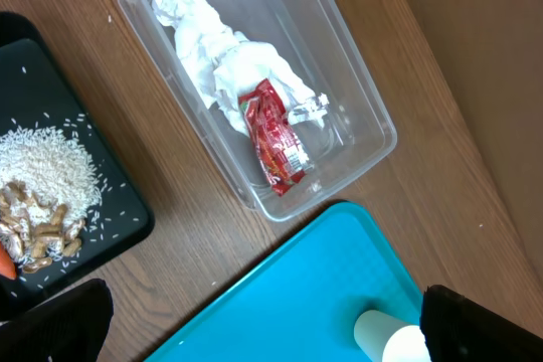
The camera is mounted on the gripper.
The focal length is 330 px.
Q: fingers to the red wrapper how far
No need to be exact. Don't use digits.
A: thirty-one centimetres
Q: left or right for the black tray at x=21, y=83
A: left
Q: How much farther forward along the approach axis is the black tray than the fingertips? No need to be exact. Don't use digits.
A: thirty centimetres
